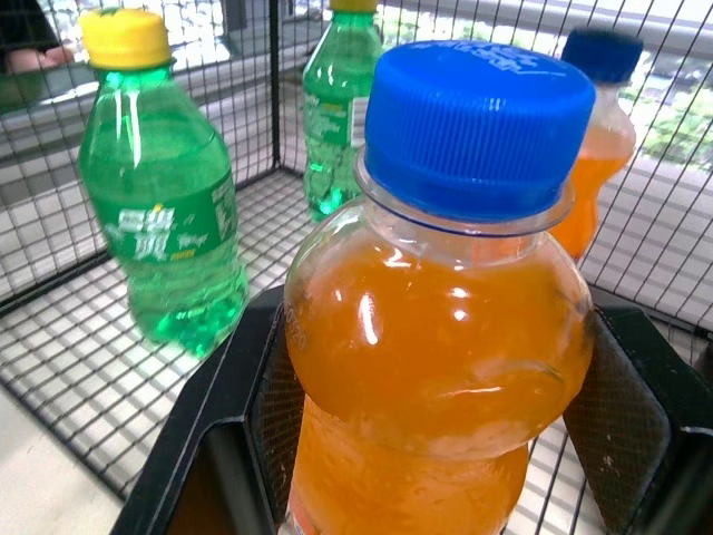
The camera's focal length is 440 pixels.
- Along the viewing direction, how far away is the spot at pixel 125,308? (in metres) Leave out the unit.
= 0.265
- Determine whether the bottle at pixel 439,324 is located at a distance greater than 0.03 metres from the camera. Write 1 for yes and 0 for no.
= 1
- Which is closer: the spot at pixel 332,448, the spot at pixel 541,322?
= spot at pixel 541,322
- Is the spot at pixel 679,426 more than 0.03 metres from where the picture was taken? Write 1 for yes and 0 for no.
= 1
